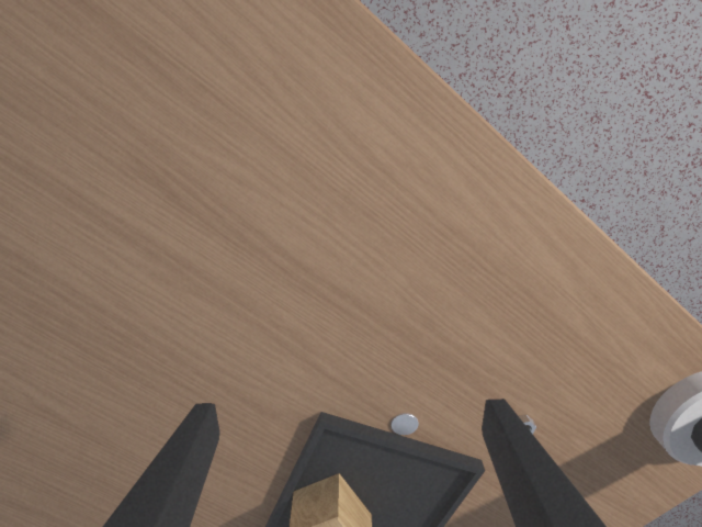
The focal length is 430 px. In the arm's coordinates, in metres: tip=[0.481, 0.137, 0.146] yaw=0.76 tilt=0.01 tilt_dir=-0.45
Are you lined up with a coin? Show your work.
Coin: pixel (405, 424)
Going straight down, the gripper lands at: (347, 237)
Offset right in the picture ≈ 0.047 m
Offset up in the picture ≈ -0.170 m
Picture right, in the arm's axes = (cos(yaw), sin(yaw)) = (cos(0.76), sin(0.76)) = (0.725, 0.689)
Picture up, in the arm's axes = (-sin(yaw), cos(yaw)) = (-0.689, 0.725)
Move = offset right × picture right + offset up × picture up = 0.047 × (0.725, 0.689) + (-0.170) × (-0.689, 0.725) = (0.151, -0.091) m
Target = tip + move = (0.481, 0.137) + (0.151, -0.091) = (0.632, 0.046) m
Length of the move = √(0.151² + (-0.091)²) = 0.176 m
Lined up (within 0.02 m)? 0.176 ≥ 0.02, so no
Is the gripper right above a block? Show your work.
Block: pixel (328, 505)
Going straight down, the gripper lands at: (347, 237)
Offset right in the picture ≈ -0.020 m
Offset up in the picture ≈ -0.228 m
Picture right, in the arm's axes = (cos(yaw), sin(yaw)) = (cos(0.76), sin(0.76)) = (0.725, 0.689)
Picture up, in the arm's axes = (-sin(yaw), cos(yaw)) = (-0.689, 0.725)
Move = offset right × picture right + offset up × picture up = -0.020 × (0.725, 0.689) + (-0.228) × (-0.689, 0.725) = (0.143, -0.179) m
Target = tip + move = (0.481, 0.137) + (0.143, -0.179) = (0.624, -0.042) m
Length of the move = √(0.143² + (-0.179)²) = 0.229 m
Lined up (within 0.02 m)? 0.229 ≥ 0.02, so no
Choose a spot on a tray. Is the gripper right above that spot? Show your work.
Tray: pixel (382, 473)
Going straight down, the gripper lands at: (347, 237)
Offset right in the picture ≈ 0.028 m
Offset up in the picture ≈ -0.227 m
Picture right, in the arm's axes = (cos(yaw), sin(yaw)) = (cos(0.76), sin(0.76)) = (0.725, 0.689)
Picture up, in the arm's axes = (-sin(yaw), cos(yaw)) = (-0.689, 0.725)
Move = offset right × picture right + offset up × picture up = 0.028 × (0.725, 0.689) + (-0.227) × (-0.689, 0.725) = (0.177, -0.145) m
Target = tip + move = (0.481, 0.137) + (0.177, -0.145) = (0.658, -0.008) m
Length of the move = √(0.177² + (-0.145)²) = 0.229 m
Lined up (within 0.02 m)? 0.229 ≥ 0.02, so no
